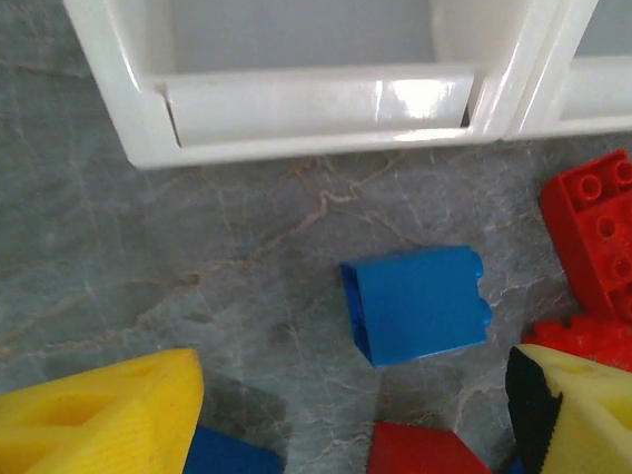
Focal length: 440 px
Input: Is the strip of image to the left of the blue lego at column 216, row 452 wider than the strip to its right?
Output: No
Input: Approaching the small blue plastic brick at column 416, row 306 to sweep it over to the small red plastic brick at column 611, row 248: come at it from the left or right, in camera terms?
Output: Left
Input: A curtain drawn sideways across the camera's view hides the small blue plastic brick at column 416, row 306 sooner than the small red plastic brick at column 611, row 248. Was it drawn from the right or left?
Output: Left
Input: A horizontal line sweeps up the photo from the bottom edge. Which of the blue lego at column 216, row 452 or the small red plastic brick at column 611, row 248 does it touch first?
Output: The blue lego
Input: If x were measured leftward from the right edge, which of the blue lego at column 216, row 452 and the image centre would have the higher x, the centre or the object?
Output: The object
